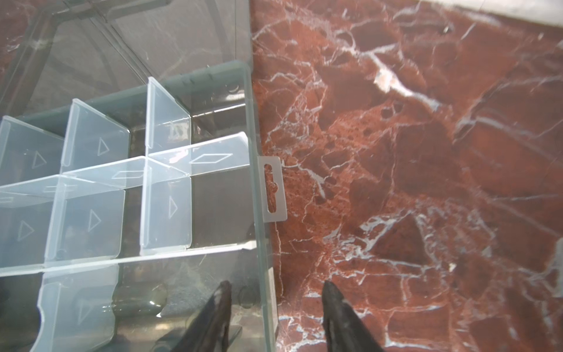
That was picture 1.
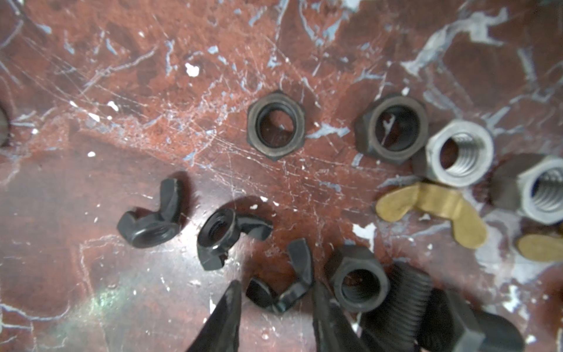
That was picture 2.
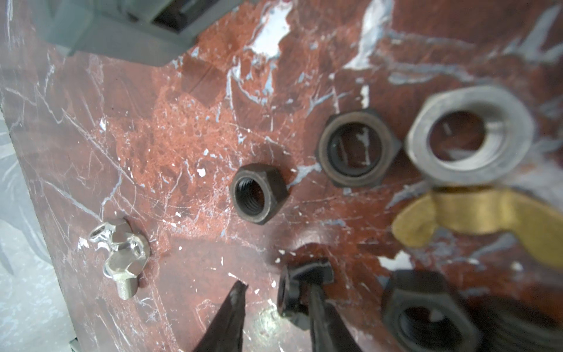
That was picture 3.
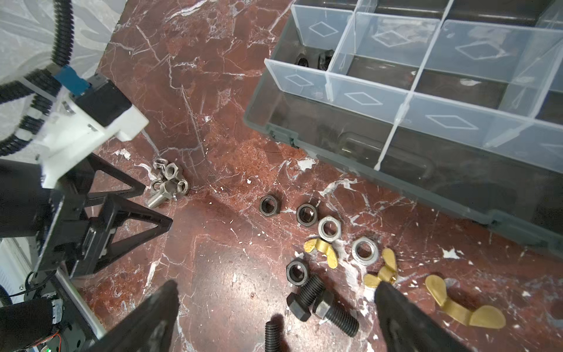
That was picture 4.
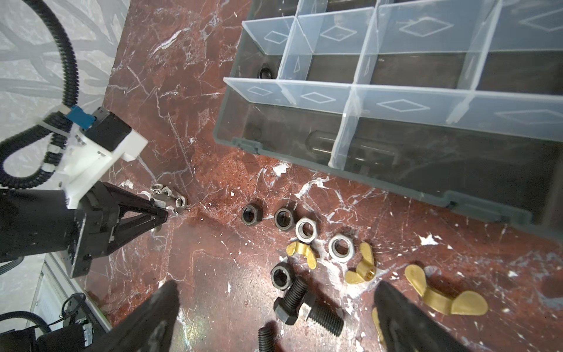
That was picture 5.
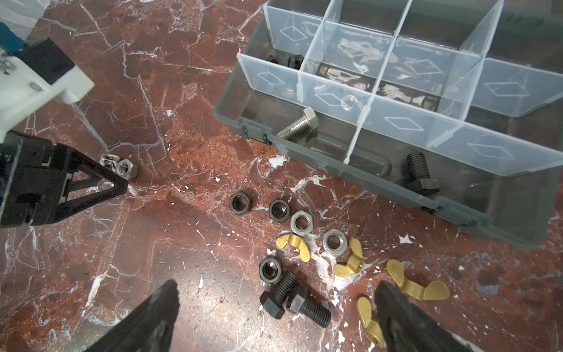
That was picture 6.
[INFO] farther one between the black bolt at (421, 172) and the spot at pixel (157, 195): spot at pixel (157, 195)
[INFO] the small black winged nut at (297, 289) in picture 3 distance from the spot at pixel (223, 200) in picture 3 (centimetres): 6.0
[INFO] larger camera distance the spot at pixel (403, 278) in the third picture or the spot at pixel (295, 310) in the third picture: spot at pixel (295, 310) in the third picture
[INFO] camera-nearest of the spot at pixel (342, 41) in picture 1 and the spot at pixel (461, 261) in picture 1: spot at pixel (461, 261) in picture 1
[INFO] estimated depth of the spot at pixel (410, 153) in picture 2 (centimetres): 7.6
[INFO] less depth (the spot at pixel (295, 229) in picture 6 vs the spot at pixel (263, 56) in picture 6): spot at pixel (295, 229) in picture 6
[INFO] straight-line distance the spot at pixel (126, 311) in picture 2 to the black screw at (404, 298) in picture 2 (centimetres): 14.1
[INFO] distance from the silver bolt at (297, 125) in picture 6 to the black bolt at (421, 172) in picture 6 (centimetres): 13.4
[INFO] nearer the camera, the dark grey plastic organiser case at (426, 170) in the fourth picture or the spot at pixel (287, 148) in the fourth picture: dark grey plastic organiser case at (426, 170) in the fourth picture
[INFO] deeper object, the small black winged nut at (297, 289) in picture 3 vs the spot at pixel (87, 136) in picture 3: spot at pixel (87, 136) in picture 3
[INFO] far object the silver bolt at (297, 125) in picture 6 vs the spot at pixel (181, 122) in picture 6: spot at pixel (181, 122) in picture 6
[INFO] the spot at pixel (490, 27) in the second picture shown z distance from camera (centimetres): 8.1
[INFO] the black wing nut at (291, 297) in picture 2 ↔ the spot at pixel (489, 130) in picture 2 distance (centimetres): 11.0
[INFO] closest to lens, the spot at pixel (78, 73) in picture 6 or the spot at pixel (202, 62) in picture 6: spot at pixel (78, 73) in picture 6
